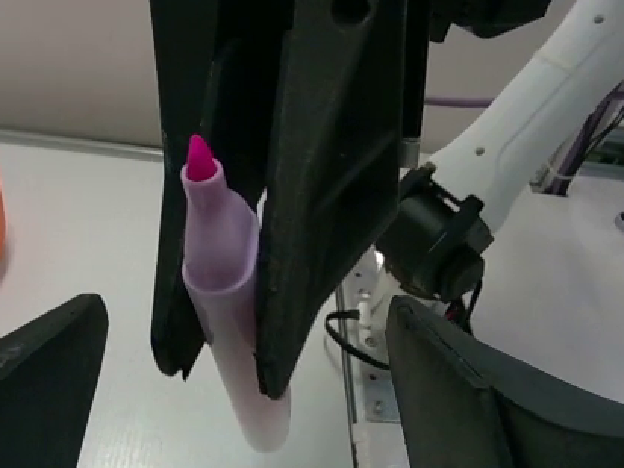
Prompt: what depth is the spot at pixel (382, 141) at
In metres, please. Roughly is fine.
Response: 0.16 m

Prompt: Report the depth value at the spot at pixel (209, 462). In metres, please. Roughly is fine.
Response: 0.43 m

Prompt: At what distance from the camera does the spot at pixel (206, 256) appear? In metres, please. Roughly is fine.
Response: 0.11 m

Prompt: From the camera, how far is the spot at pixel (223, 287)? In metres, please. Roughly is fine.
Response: 0.11 m

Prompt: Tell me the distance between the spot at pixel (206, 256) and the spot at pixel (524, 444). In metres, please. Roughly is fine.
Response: 0.06 m

